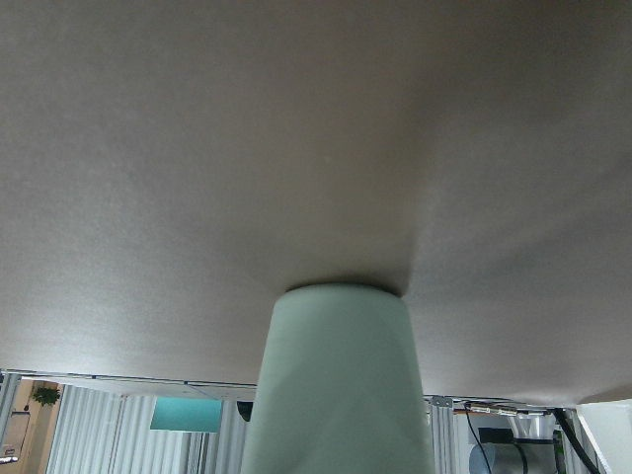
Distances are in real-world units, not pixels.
<question>Calculate the distance from point [482, 242] to point [480, 27]. Reply in plain English.</question>
<answer>The distance is about 81 mm.</answer>
<question>From the camera's viewpoint, is point [564, 97] closer in than point [482, 242]?</question>
<answer>Yes.</answer>
<question>what depth is point [17, 197] at
Reply in plain English.</question>
<answer>Roughly 119 mm.</answer>
<question>between point [480, 27] and point [95, 205] which is further from camera
Reply in plain English.</question>
<answer>Point [95, 205] lies farther out.</answer>
<question>Point [337, 270] and point [239, 191]: which one is nearer to the camera? Reply in plain English.</question>
<answer>I'd say point [239, 191].</answer>
